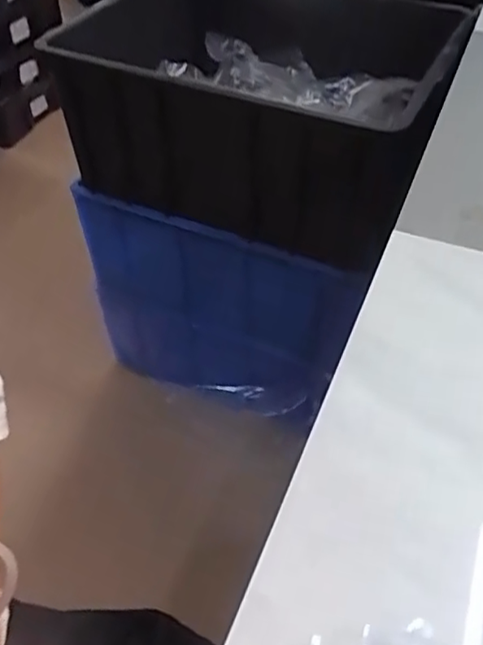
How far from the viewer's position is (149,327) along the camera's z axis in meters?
1.215

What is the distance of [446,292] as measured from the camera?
0.406 metres

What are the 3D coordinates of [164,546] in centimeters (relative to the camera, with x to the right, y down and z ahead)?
(-19.8, 57.4, 160.1)

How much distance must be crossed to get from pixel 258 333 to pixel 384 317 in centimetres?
70.7

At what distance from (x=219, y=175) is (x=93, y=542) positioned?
118.8 centimetres

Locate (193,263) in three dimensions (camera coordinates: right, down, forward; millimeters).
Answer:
(-80, -98, 1040)

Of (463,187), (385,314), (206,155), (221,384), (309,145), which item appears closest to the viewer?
(385,314)

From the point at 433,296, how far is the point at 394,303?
0.093ft

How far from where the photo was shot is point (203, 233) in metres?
0.968

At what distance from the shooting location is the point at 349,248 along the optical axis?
85.7cm

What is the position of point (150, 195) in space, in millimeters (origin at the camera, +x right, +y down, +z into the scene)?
(-139, -192, 952)

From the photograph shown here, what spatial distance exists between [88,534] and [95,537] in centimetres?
2.4

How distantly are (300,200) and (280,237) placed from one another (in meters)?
0.074

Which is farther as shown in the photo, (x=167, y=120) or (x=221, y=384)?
(x=221, y=384)

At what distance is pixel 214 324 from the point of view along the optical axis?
1.130m

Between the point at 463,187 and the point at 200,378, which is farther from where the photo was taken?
the point at 200,378

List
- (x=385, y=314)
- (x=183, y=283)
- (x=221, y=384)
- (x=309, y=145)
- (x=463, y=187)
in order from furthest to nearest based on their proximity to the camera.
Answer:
(x=221, y=384) → (x=183, y=283) → (x=463, y=187) → (x=309, y=145) → (x=385, y=314)

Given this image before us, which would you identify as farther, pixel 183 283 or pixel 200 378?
pixel 200 378

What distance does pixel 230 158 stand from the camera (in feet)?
2.800

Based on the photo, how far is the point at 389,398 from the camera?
0.338m

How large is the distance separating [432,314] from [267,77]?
889mm

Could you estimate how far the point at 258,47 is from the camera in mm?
1220

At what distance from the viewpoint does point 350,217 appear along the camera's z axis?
2.694 ft
